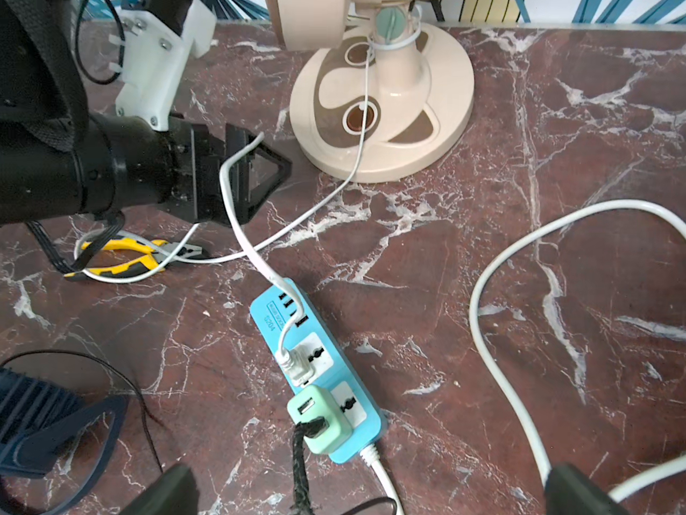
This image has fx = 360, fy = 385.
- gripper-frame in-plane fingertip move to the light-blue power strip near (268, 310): Left 9.7 centimetres and down 9.2 centimetres
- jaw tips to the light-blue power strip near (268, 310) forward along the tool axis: 22.7 centimetres
